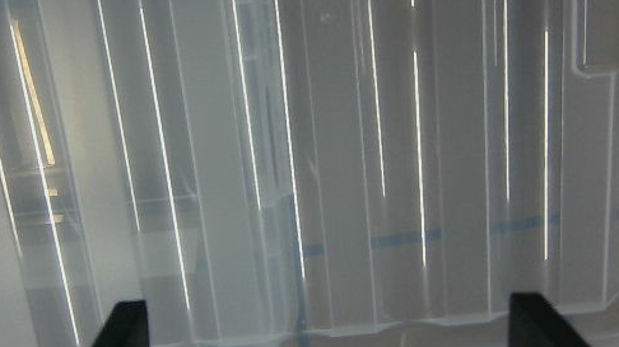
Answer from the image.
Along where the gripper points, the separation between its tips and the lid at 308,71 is 135 mm.
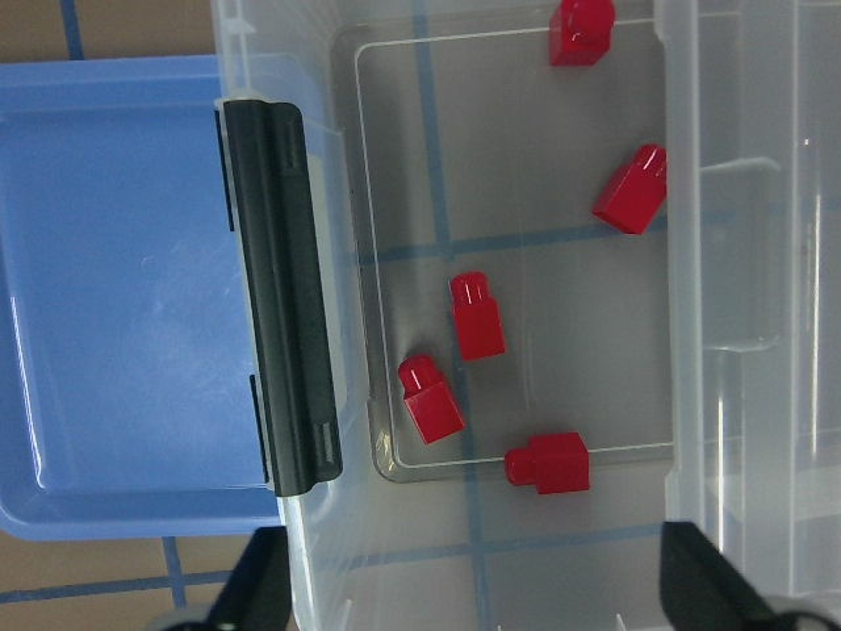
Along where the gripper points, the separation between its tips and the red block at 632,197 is 251 mm.
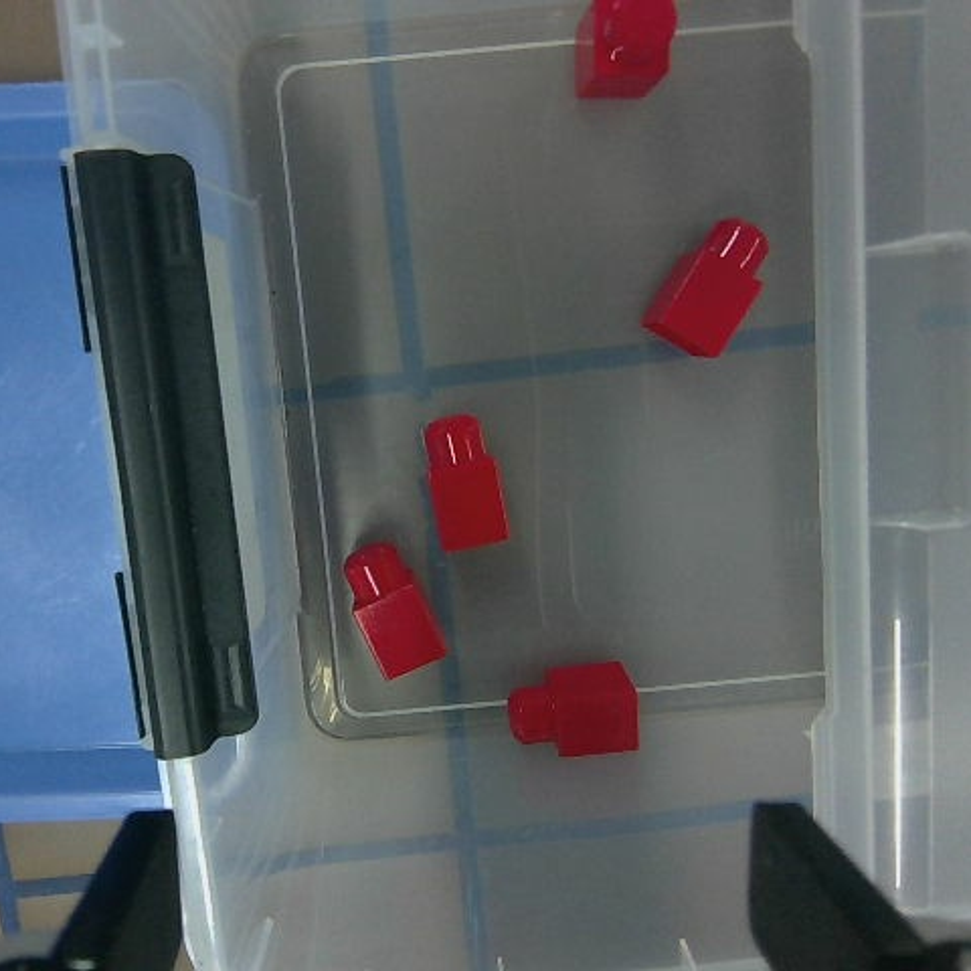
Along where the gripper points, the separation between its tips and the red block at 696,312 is 251 mm.
